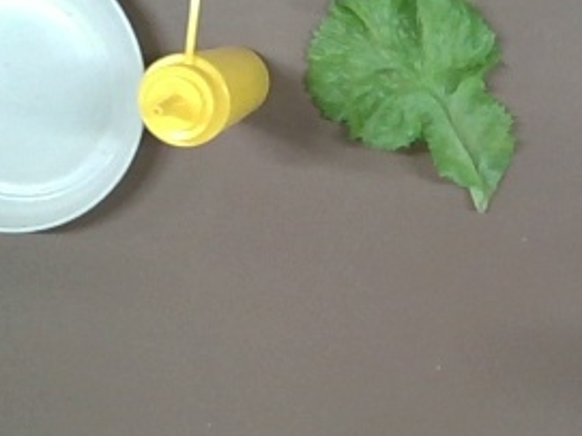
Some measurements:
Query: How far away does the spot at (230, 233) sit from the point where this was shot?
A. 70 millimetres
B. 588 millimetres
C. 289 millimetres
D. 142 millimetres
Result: B.
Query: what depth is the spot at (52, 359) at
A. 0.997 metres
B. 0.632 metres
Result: B.
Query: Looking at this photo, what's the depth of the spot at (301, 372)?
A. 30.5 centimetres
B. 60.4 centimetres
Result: B.
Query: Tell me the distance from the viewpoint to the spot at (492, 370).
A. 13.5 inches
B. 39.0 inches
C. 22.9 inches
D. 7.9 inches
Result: C.
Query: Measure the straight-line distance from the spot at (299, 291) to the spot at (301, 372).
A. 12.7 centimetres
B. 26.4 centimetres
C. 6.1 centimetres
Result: C.
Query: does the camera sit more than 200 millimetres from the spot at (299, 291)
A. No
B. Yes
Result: B.
